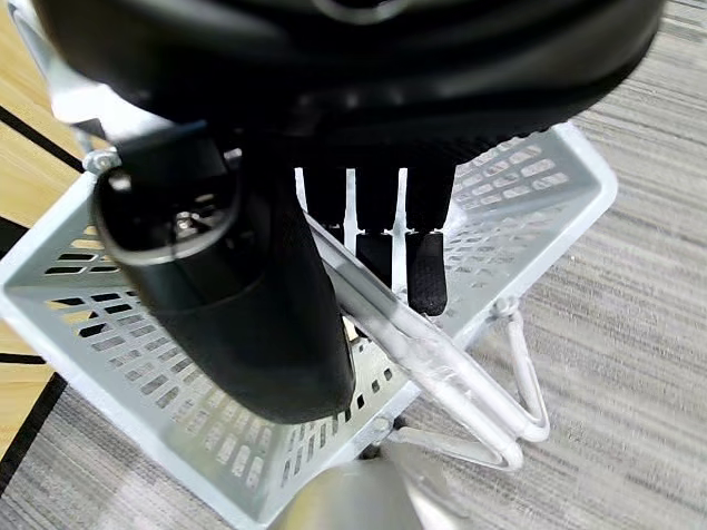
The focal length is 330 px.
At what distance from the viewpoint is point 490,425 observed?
11.2 cm

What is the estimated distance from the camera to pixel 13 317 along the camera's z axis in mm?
225

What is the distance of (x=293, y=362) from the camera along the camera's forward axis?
74 millimetres

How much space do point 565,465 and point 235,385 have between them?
0.628 metres

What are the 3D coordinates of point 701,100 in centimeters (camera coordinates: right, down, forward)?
(71.1, -33.5, 67.7)

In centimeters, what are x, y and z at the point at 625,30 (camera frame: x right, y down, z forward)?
(4.2, -3.6, 5.2)

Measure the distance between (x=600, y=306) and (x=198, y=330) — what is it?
2.269 feet

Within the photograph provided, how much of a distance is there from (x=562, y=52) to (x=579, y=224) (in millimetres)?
236

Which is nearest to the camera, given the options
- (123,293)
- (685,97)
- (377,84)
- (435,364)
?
(377,84)

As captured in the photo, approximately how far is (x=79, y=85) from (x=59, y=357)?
0.262 metres

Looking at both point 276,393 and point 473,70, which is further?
point 276,393

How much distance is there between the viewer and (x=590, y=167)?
9.88 inches

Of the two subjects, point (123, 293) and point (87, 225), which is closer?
point (87, 225)

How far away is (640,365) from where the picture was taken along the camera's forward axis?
0.540 metres

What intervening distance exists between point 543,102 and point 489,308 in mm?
200

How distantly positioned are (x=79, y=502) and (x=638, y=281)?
1.065 metres

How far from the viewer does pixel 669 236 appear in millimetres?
601

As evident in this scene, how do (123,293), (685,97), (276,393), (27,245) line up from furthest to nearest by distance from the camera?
1. (685,97)
2. (123,293)
3. (27,245)
4. (276,393)

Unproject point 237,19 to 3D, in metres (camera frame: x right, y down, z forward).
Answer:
(-0.014, -0.030, 0.042)

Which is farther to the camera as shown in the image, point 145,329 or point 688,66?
point 688,66

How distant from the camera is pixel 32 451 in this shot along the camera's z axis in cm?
61.4

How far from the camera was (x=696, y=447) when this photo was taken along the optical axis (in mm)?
492

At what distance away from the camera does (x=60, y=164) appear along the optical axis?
0.464 meters
